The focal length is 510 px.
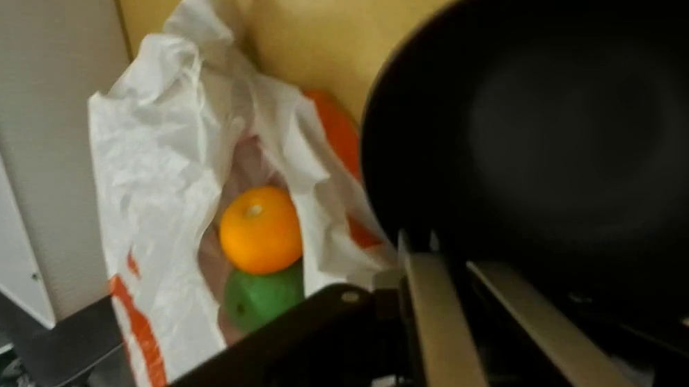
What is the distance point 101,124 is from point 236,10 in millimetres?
152

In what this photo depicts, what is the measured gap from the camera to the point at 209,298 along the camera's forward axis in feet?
1.306

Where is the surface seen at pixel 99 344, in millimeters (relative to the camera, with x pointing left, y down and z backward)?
(366, 227, -757)

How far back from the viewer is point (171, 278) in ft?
1.363

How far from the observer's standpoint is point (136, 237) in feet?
1.445

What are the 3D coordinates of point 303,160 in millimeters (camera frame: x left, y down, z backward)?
(29, -23, -351)

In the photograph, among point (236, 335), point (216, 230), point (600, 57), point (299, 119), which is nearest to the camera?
point (600, 57)

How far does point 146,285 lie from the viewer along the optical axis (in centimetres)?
42.8

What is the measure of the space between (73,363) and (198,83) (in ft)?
1.931

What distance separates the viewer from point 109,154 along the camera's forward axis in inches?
17.09

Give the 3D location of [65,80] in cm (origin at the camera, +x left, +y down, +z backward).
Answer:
(28.3, -11.5, -51.3)

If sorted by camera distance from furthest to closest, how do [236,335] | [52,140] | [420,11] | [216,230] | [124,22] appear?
1. [124,22]
2. [52,140]
3. [216,230]
4. [236,335]
5. [420,11]

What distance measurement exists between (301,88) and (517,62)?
19.6cm

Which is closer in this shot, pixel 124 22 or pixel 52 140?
pixel 52 140

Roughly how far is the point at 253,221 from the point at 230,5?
18.2 centimetres

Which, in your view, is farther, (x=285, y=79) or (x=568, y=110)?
(x=285, y=79)

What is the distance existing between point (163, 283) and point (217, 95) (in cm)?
16.3

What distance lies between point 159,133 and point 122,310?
17.3 cm

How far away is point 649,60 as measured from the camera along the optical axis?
0.754 ft

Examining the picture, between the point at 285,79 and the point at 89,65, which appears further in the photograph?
the point at 89,65

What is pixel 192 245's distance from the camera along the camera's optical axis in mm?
414

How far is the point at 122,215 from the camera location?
0.446 meters

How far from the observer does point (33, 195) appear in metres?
0.502
